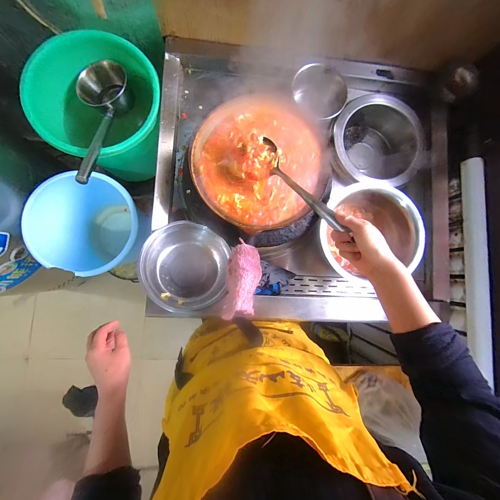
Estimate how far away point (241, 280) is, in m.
0.465
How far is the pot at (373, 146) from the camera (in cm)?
76.0
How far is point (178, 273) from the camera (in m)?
0.543
